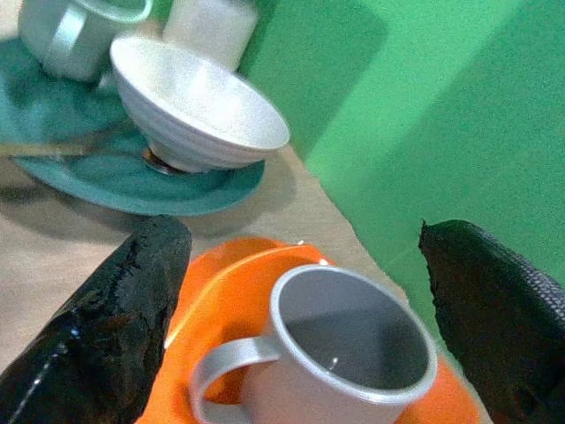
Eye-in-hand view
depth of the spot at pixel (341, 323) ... 0.197 m
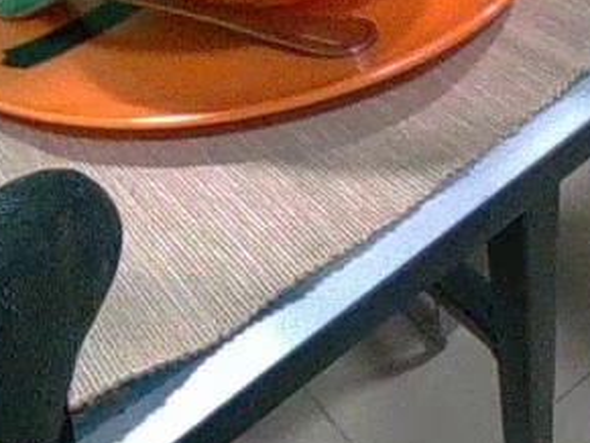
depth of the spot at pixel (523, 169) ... 0.211 m
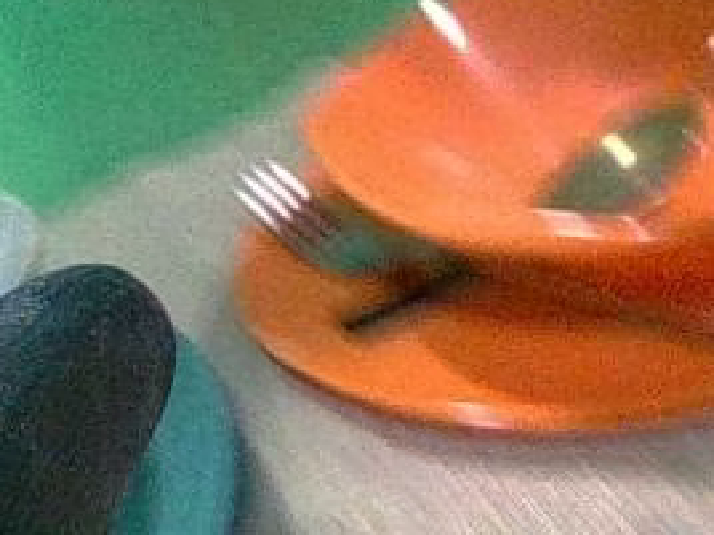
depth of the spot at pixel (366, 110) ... 0.316 m
